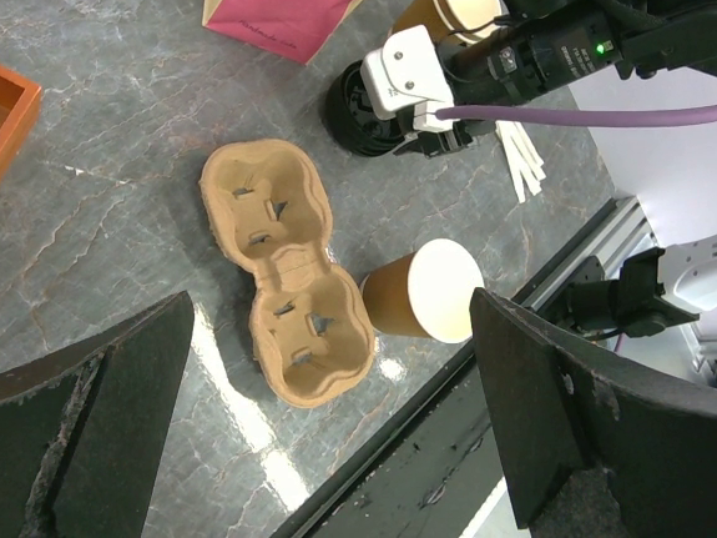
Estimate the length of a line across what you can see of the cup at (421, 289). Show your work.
Real size ≈ 7.9 cm
Edge pixels: (414, 336), (429, 242)
Size in the image = sqrt((429 - 414)^2 + (336 - 242)^2) = 95 px
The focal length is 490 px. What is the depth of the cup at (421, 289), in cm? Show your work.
Distance from the camera = focal length * real size / size in the image = 490 * 7.9 / 95 = 40.7 cm
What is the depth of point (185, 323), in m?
0.141
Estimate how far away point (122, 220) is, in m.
0.370
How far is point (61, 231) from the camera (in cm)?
34.6
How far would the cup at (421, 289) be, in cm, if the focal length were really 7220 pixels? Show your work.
Distance from the camera = focal length * real size / size in the image = 7220 * 7.9 / 95 = 600.4 cm
